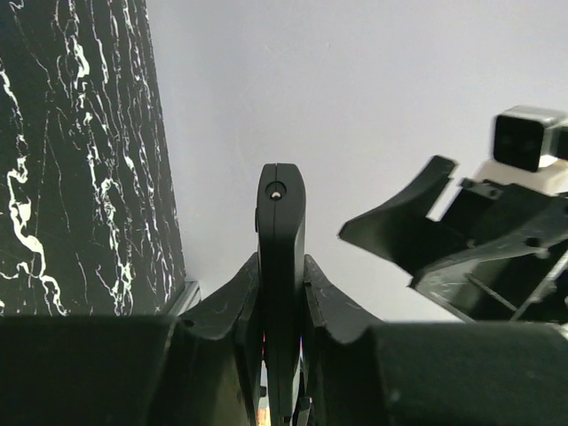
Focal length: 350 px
Query: If you stretched a string from the surface at x=87, y=201 straight to the surface at x=27, y=53, how long would it be? I need it in metres. Answer in a sentence.
Result: My estimate is 0.143 meters.
Query: Which sits closer to the camera, the surface at x=27, y=53 or the surface at x=522, y=295, in this frame? Answer in a sentence.
Result: The surface at x=522, y=295 is nearer the lens.
Query: What's the depth of the surface at x=289, y=324 in this frame? I need it in metres. Tell me briefly.
Result: Roughly 0.107 meters from the viewpoint.
Query: Determine the distance from the surface at x=29, y=137 to the surface at x=330, y=215. I need it in metres. Tell me briefly.
Result: approx 0.568 meters
Query: Camera distance of the surface at x=330, y=215? I need it in metres. Answer in a sentence.
Result: It's roughly 0.756 meters from the lens.
